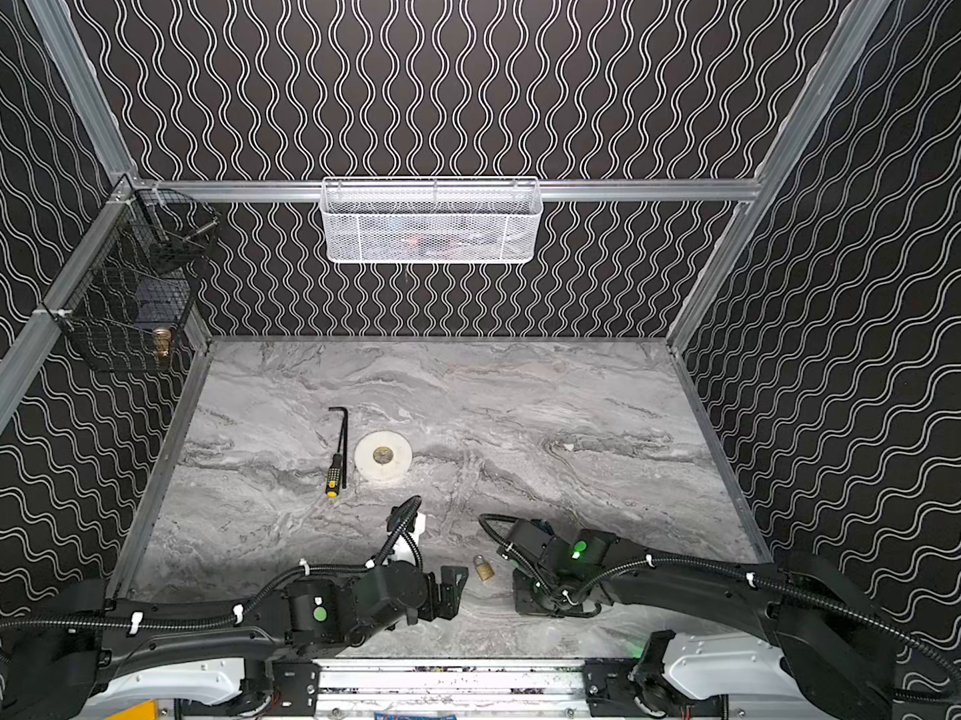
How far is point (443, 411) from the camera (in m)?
1.097
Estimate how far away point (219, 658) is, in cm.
50.7
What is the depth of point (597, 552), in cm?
61.0
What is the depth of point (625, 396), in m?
1.132
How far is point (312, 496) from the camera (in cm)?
96.1
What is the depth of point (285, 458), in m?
1.017
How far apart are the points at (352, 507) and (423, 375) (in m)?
0.358
